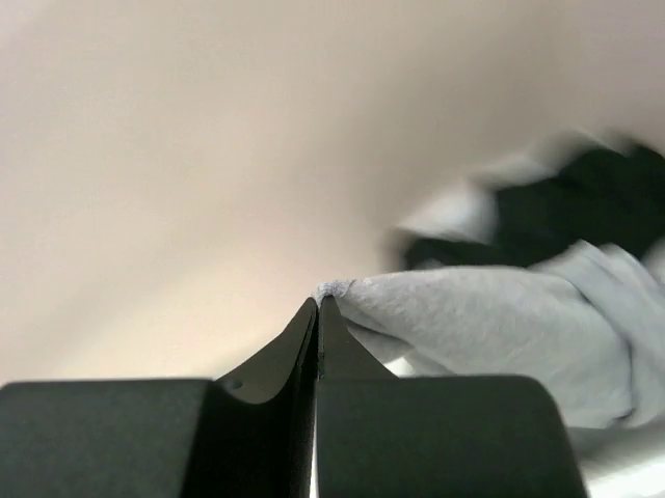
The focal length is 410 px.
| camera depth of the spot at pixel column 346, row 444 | 0.031 meters. |
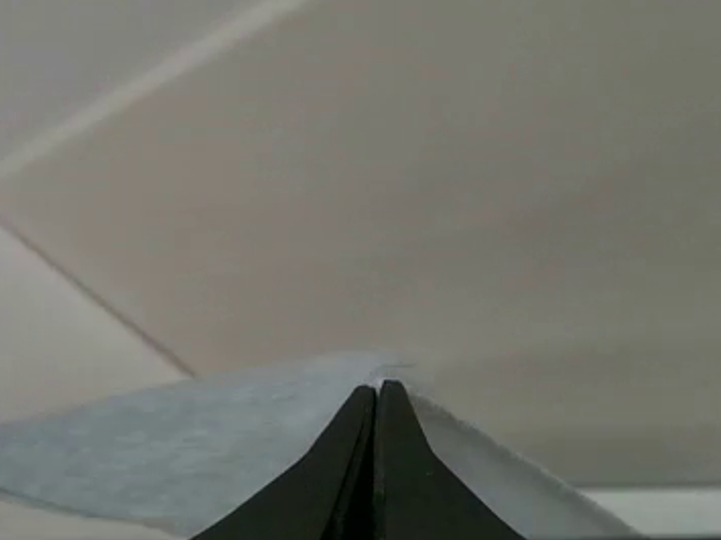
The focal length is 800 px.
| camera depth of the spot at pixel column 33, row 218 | 0.792 meters. |
